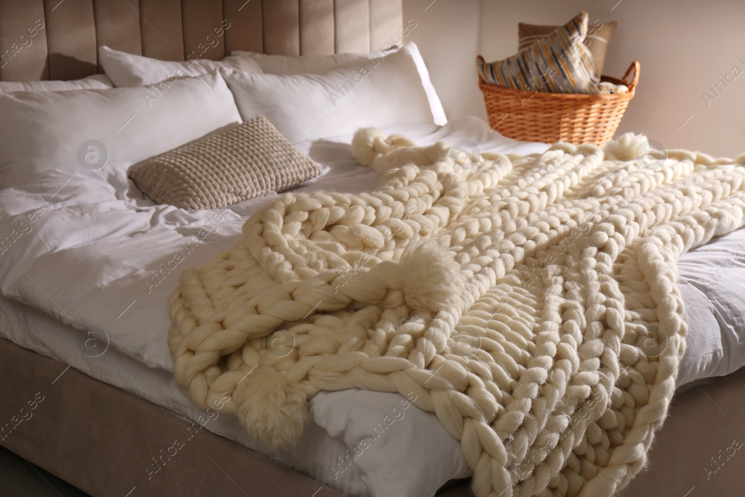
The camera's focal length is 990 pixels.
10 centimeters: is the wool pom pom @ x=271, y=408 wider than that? yes
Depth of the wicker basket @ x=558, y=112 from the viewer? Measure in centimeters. approximately 352.9 centimeters
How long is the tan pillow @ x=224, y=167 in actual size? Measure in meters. approximately 0.476 meters
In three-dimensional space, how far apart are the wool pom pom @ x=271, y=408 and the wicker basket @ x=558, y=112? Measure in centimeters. approximately 208.2 centimeters
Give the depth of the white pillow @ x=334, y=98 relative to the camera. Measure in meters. approximately 3.083 meters
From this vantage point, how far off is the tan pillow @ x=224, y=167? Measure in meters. approximately 2.530 meters
